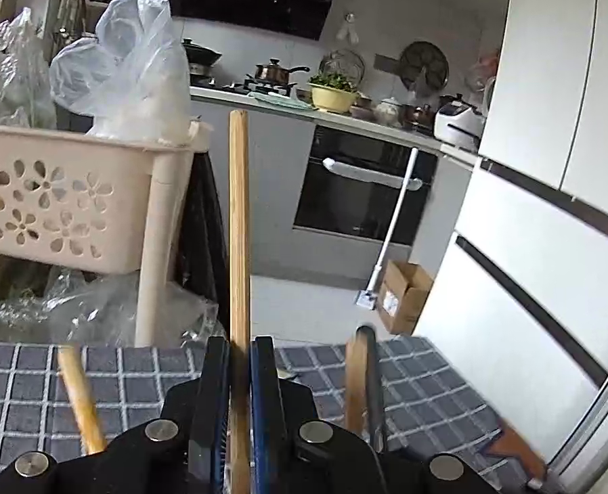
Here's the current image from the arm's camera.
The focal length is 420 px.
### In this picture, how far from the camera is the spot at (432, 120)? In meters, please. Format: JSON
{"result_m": 1.988}

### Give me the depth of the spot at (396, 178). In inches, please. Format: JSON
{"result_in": 70.2}

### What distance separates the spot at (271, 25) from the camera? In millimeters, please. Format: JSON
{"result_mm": 1915}

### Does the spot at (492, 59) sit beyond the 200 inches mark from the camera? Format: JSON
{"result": false}

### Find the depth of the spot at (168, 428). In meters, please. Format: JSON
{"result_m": 0.079}

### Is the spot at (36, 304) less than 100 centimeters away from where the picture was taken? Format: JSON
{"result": true}

